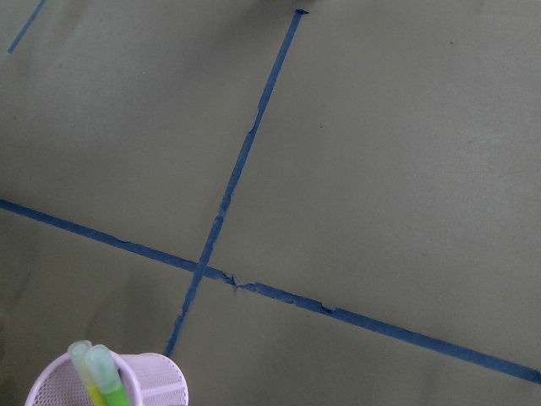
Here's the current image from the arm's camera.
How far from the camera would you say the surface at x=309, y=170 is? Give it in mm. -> 416 mm
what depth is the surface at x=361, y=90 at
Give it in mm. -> 440 mm
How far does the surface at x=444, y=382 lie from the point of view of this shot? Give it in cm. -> 32.5 cm
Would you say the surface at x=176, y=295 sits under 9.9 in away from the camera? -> No
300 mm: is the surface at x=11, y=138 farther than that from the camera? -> Yes
